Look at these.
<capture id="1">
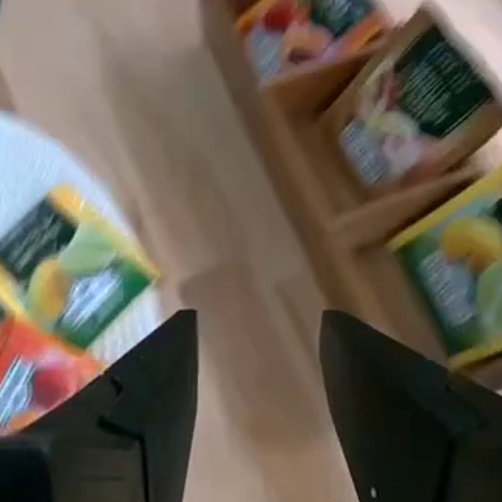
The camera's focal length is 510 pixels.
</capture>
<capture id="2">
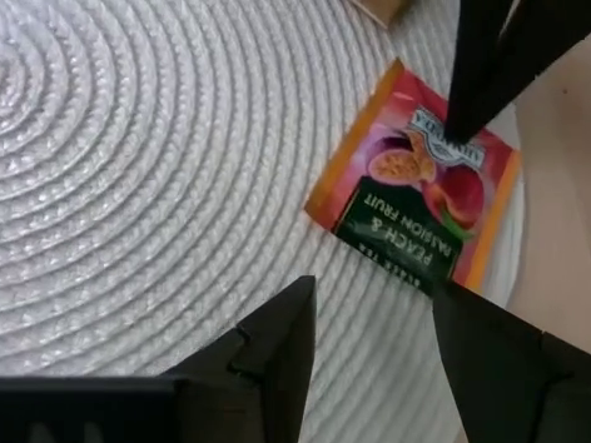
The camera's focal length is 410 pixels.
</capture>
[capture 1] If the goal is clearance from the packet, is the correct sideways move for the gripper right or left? right
